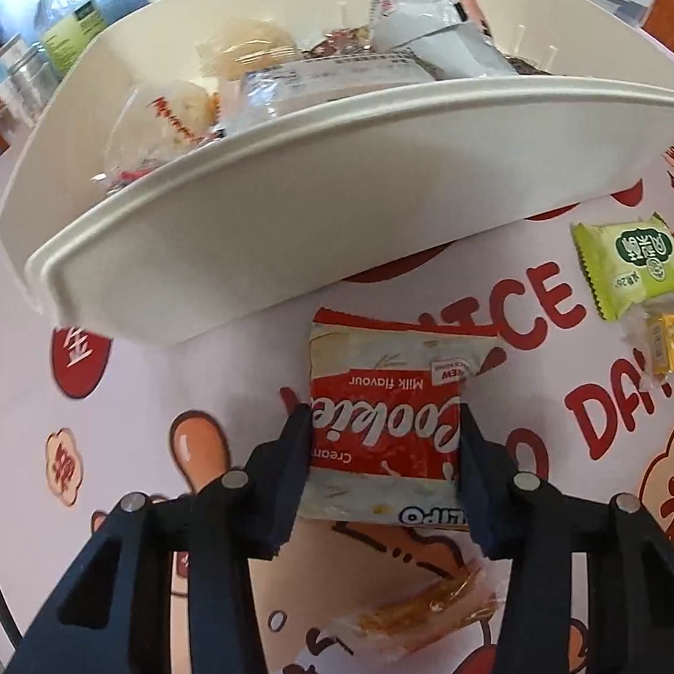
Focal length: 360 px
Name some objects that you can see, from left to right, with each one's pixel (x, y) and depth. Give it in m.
clear plastic snack packet: [157, 125], 0.141 m
clear plastic snack packet: [273, 93], 0.113 m

